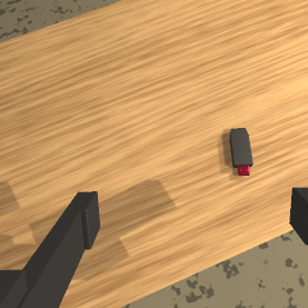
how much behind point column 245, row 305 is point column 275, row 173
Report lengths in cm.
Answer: 2.9
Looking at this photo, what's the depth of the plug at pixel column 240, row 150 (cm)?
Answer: 21.8
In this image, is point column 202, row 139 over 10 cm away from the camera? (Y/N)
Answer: Y
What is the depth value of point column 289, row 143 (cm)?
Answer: 22.1
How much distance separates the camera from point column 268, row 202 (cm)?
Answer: 20.6
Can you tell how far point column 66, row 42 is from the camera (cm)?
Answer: 29.9
